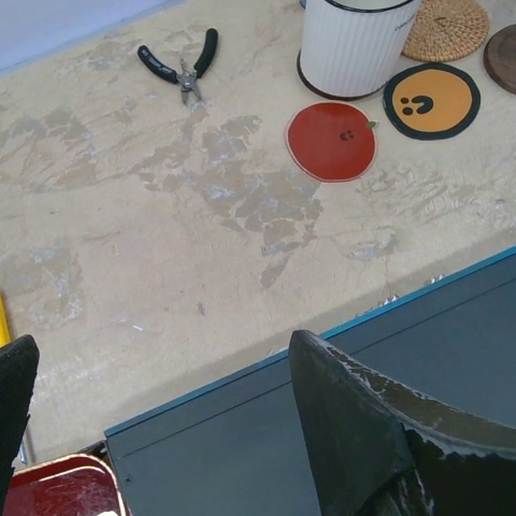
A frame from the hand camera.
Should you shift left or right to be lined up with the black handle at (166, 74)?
Left.
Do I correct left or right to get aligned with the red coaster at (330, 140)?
Right.
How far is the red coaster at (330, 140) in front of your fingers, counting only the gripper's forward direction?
285mm.
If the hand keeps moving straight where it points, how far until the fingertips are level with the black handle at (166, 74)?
368mm.
